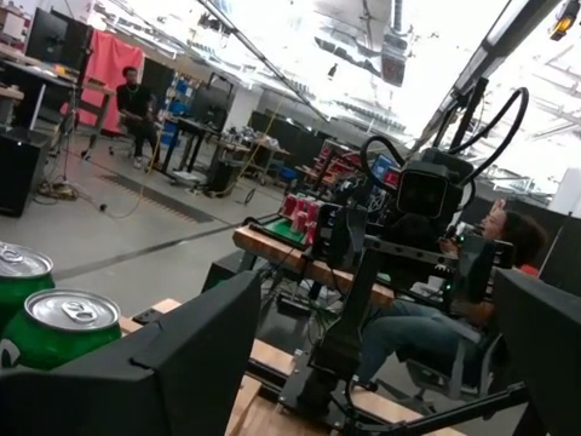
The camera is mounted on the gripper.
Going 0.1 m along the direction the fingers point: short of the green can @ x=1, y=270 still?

yes

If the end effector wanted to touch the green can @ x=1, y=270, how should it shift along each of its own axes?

0.243 m to the left, 0.066 m down, 0.138 m forward

